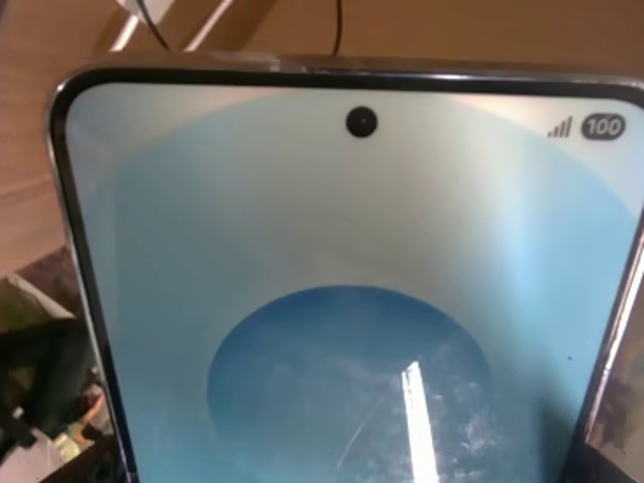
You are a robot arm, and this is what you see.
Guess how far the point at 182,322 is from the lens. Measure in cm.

I'd say 7.7 centimetres.

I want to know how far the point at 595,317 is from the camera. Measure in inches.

I'd say 2.8 inches.

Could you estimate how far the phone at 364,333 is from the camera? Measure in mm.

About 76 millimetres from the camera.

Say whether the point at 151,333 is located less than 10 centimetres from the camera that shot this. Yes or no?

Yes.

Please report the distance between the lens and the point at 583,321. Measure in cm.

Approximately 7.3 centimetres.

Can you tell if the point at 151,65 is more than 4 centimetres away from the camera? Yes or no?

Yes.

